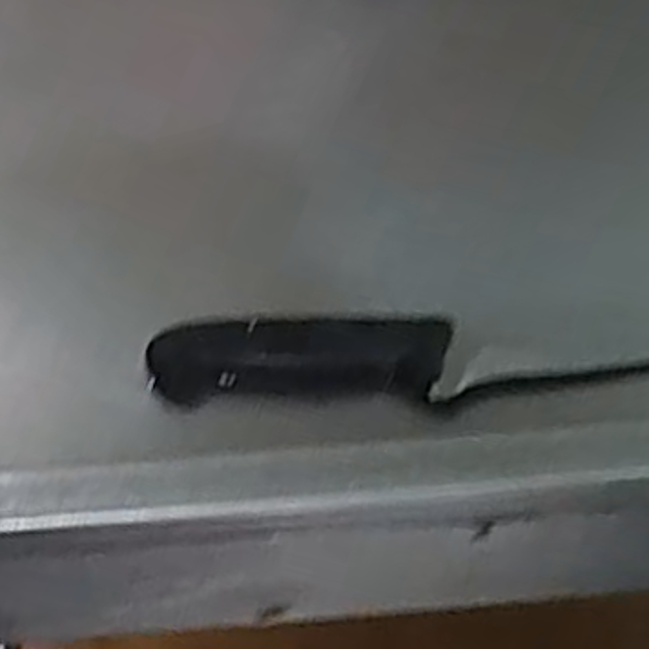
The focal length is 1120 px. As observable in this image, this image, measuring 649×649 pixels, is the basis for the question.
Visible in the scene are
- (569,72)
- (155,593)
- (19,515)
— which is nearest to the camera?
(19,515)

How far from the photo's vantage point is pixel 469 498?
17.57 inches

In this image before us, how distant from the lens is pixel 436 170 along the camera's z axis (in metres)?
1.468

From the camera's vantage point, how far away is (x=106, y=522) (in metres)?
0.432

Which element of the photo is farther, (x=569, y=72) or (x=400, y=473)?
(x=569, y=72)

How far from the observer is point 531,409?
1.602ft

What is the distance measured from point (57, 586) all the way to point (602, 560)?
0.232 metres

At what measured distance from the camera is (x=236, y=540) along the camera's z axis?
451 millimetres

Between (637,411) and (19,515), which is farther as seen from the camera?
(637,411)

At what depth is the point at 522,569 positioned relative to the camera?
48.9cm

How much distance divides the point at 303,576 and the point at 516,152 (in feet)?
3.023

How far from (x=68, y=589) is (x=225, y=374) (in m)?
0.116

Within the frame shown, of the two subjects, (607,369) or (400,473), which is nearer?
(400,473)

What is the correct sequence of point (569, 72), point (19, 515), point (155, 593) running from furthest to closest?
point (569, 72), point (155, 593), point (19, 515)

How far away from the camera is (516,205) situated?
1372 mm

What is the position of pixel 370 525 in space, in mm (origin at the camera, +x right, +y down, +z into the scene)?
(19, 82, 456)

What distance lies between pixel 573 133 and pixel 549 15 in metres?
0.128

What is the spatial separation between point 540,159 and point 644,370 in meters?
0.791

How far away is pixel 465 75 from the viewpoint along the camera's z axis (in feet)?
4.316

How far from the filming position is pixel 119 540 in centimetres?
44.2

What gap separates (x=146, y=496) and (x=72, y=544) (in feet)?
0.124

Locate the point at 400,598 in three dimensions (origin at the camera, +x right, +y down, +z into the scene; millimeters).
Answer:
(33, 122, 498)

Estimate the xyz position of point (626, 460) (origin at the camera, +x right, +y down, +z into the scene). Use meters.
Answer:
(0.116, 0.053, 0.445)
